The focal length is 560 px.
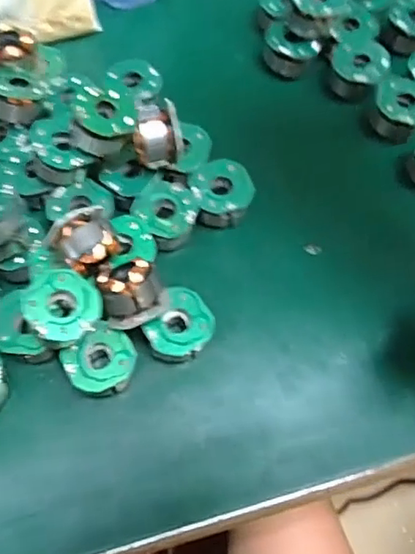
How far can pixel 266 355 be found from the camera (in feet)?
0.91

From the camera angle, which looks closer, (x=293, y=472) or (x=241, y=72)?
(x=293, y=472)

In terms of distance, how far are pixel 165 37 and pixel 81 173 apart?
13.7cm

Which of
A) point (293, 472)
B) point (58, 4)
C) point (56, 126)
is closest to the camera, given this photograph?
point (293, 472)

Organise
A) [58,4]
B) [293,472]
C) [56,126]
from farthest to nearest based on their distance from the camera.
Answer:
[58,4], [56,126], [293,472]

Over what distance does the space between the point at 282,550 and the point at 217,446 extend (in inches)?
10.23

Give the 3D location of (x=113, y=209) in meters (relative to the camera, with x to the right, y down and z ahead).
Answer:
(-0.048, -0.034, 0.284)

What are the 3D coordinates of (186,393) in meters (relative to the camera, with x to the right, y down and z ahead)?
(-0.010, 0.055, 0.267)

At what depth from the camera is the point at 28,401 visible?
0.26 meters

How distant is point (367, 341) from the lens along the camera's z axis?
0.29m

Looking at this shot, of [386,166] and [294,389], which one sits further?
[386,166]

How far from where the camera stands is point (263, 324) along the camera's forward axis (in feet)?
0.94

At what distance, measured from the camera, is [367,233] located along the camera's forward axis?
318mm

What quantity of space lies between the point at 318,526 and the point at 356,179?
0.985 feet

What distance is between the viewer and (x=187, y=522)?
249 mm

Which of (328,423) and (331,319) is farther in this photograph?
(331,319)

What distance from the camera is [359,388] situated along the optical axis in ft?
0.91

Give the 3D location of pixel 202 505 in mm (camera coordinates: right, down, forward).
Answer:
(-3, 100, 251)

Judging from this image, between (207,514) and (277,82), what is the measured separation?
246 millimetres

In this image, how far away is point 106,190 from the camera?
28.5 cm

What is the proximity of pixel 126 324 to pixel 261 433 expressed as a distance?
0.08m

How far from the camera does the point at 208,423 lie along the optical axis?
0.26 metres

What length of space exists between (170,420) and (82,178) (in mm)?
128
